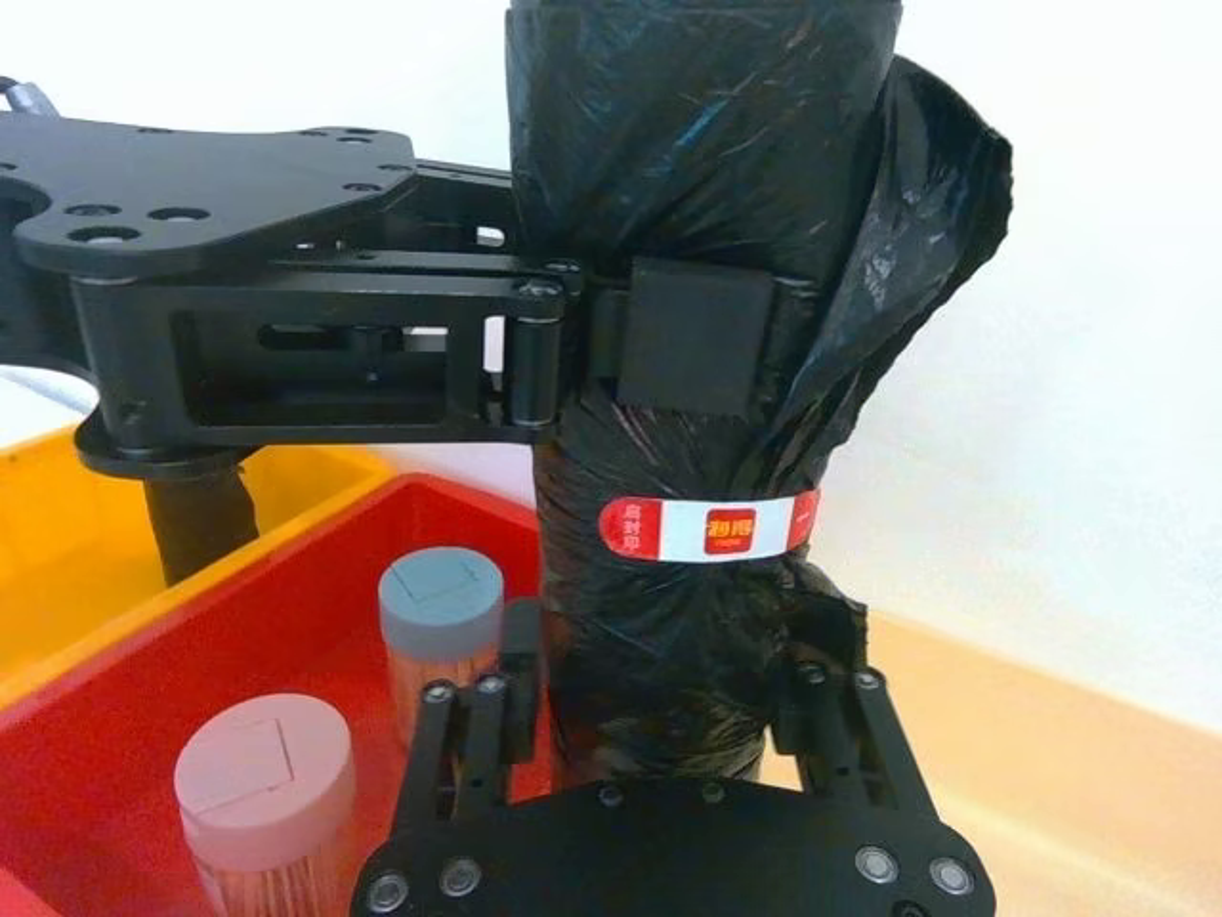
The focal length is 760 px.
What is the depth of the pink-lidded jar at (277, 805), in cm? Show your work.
Real size ≈ 4.7 cm
Edges: (180, 807), (352, 804)
Size in the image = √((352 - 180)² + (807 - 804)²) = 172 px
Distance from the camera = focal length · real size / size in the image = 760 · 4.7 / 172 = 20.8 cm
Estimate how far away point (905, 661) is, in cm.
32.1
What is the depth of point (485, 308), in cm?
9.9
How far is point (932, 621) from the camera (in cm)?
32.1
